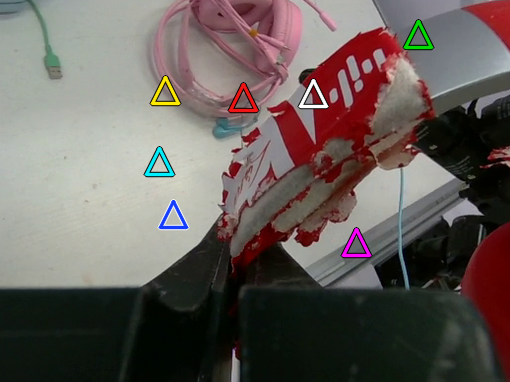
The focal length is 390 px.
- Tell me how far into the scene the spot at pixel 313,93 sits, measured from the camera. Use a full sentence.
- The distance between the lens and the spot at pixel 313,93 is 8.3 centimetres.
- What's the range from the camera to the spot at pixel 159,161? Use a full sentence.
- The depth at the spot at pixel 159,161 is 48.8 centimetres.
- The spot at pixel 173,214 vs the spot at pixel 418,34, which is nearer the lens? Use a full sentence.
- Of the spot at pixel 173,214 and the spot at pixel 418,34, the lower depth value goes to the spot at pixel 418,34.
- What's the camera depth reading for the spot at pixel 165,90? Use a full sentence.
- Relative to the camera, the spot at pixel 165,90 sits at a depth of 51.6 centimetres.
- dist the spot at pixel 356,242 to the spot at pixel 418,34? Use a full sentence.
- The 3D distance between the spot at pixel 356,242 and the spot at pixel 418,34 comes to 55.5 centimetres.
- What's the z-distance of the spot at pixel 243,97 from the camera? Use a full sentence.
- The spot at pixel 243,97 lies at roughly 51.8 centimetres from the camera.
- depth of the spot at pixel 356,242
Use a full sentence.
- The distance between the lens and the spot at pixel 356,242 is 60.1 centimetres.
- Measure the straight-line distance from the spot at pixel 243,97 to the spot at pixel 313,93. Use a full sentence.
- The real-world distance between the spot at pixel 243,97 and the spot at pixel 313,93 is approximately 44.8 centimetres.
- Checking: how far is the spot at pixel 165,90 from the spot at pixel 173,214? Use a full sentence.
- Between the spot at pixel 165,90 and the spot at pixel 173,214, the distance is 16.9 centimetres.
